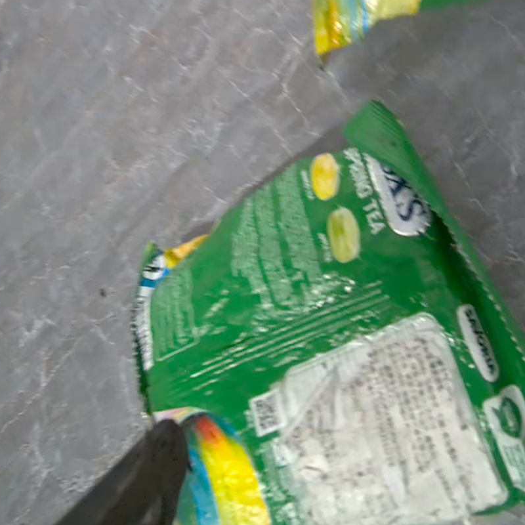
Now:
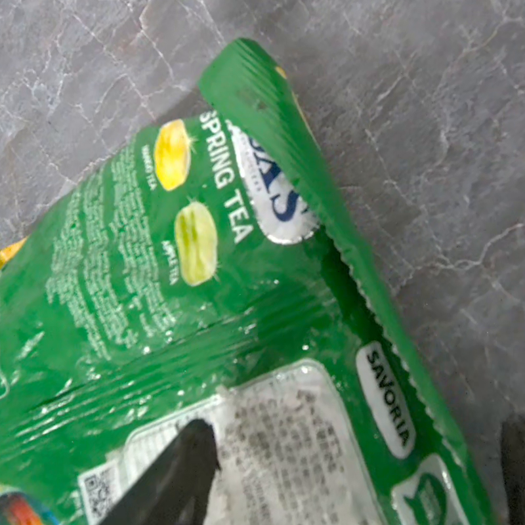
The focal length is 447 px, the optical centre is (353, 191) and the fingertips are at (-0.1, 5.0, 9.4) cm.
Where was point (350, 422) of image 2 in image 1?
[453, 356]
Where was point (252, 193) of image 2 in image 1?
[384, 201]
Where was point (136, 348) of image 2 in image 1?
[297, 308]
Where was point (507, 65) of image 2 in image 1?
out of view
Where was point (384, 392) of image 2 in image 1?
[477, 337]
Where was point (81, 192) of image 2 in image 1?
[252, 202]
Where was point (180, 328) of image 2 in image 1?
[331, 293]
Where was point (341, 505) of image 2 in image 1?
[447, 414]
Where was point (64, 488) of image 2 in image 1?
[239, 408]
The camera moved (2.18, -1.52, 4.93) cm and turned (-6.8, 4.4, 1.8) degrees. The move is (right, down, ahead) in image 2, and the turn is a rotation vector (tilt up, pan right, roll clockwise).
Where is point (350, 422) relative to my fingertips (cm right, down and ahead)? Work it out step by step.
Match in image 1: (453, 356)
Lens distortion: small
Corrected for the turn = (453, 356) rotated by (6.8, -4.4, -1.8) degrees = (419, 294)
Disparity in y = 294 − 422 = -128 px
Pixels from centre = 294 − 191 = 103 px
Depth = (focal length × move down − pixels from centre × move ahead) / disparity = (447 × (-1.52) − 103 × 4.93) / (-128) = (-679.44 − 507.79) / (-128) = -1187.23 / (-128) = 9.3 cm
Right of the camera ≈ -0.1 cm
Down from the camera ≈ 4.5 cm
Offset = (right, down, depth) − fingertips = (-0.1, 4.5, 9.3) − (-0.1, 5.0, 9.4) = (0.0, -0.5, -0.1) cm
Between the fingers? yes
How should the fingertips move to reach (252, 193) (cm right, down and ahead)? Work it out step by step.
Match in image 1: (384, 201)
Lens distortion: small
Corrected for the turn = (384, 201) rotated by (6.8, -4.4, -1.8) degrees = (349, 147)
Disparity in x = 349 − 252 = 97 px
Pixels from centre = 349 − 353 = -4 px
Depth = (focal length × move right − pixels from centre × move ahead) / disparity = (447 × 2.18 − (-4) × 4.93) / 97 = (974.46 − (-19.72)) / 97 = 994.18 / 97 = 10.2 cm
Right of the camera = (x − centre x) × depth / focal length = (252 − 353) × 10.2 / 447 = -2.3 cm
Down from the camera = (y − centre y) × depth / focal length = (193 − 191) × 10.2 / 447 = 0.0 cm
Offset = (right, down, depth) − fingertips = (-2.3, 0.0, 10.2) − (-0.1, 5.0, 9.4) = (-2.2, -5.0, 0.8) cm
Between the fingers? no
